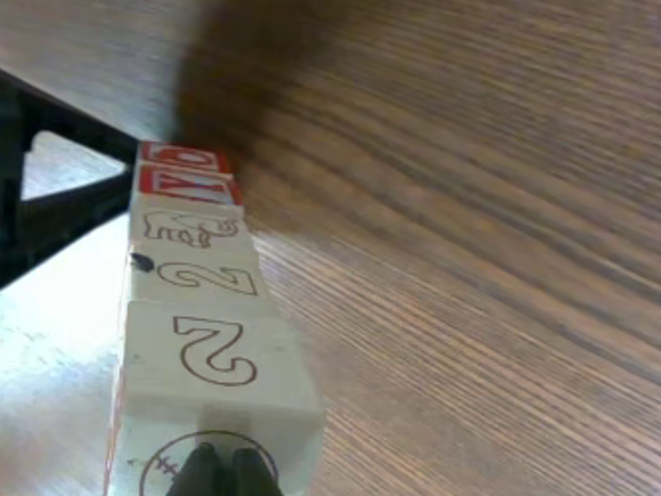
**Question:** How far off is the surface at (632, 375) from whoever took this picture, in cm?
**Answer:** 17.9 cm.

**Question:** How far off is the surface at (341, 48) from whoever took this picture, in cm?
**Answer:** 20.0 cm.

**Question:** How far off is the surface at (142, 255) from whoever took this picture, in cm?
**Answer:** 13.1 cm.

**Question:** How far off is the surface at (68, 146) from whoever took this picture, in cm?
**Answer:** 26.6 cm.

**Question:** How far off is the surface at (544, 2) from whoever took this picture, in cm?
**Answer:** 17.3 cm.

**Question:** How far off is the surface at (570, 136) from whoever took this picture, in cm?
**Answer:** 17.6 cm.

